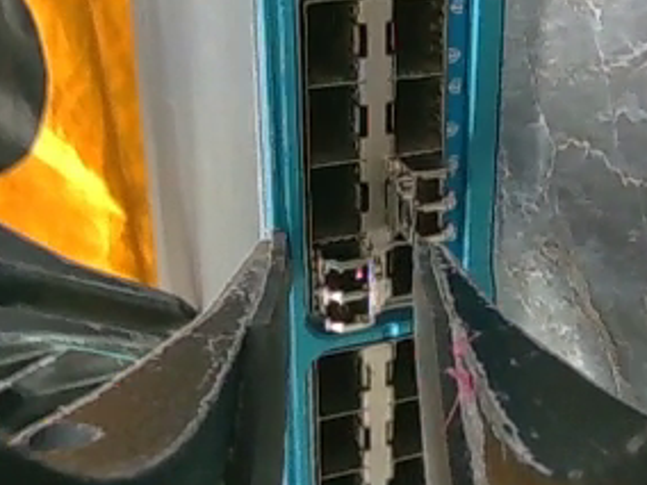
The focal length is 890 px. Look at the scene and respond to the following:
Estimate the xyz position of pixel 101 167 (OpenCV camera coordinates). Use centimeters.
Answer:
(-11.6, -4.0, 47.3)

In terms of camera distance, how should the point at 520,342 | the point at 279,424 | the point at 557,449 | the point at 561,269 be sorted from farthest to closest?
the point at 561,269, the point at 279,424, the point at 520,342, the point at 557,449

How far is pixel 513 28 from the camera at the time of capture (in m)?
0.147

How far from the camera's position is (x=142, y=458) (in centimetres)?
6.5

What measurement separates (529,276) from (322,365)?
1.67 inches

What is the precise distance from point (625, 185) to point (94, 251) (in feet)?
1.342

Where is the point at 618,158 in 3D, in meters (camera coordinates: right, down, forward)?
(0.042, -0.012, 0.123)

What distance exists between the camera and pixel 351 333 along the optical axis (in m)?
0.167

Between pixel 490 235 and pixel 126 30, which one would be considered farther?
pixel 126 30

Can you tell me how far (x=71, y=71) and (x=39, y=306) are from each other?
0.199 metres

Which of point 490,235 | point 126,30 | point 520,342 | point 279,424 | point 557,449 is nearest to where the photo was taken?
point 557,449

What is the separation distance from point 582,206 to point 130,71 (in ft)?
1.209

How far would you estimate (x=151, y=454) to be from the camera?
68 millimetres

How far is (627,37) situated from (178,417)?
7.7 centimetres

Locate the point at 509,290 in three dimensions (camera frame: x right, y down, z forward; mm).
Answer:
(35, 9, 167)

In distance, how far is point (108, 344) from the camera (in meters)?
0.288

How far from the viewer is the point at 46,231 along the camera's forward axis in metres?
0.491

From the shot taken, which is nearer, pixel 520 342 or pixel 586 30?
pixel 520 342

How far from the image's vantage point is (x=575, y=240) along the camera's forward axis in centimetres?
14.0

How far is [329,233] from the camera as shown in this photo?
15.9 cm

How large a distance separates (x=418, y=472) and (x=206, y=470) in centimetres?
12.3

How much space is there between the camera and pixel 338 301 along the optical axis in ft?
0.528

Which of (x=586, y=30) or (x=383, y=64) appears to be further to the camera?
(x=383, y=64)
